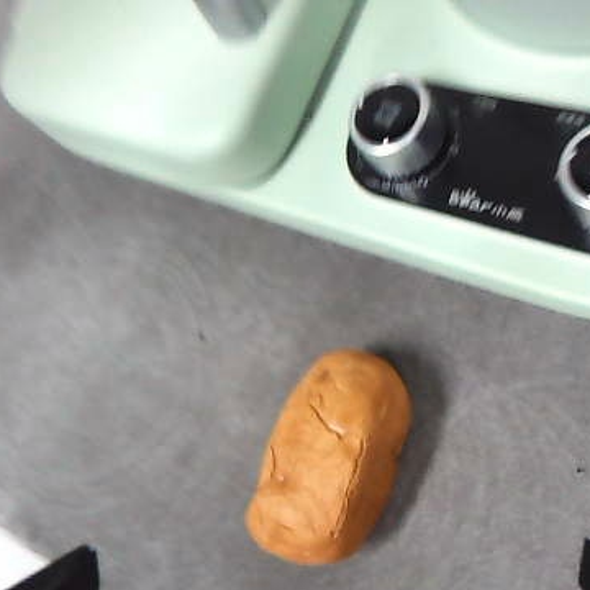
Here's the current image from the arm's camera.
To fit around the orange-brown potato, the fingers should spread 56 mm.
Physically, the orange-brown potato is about 90 mm in length.
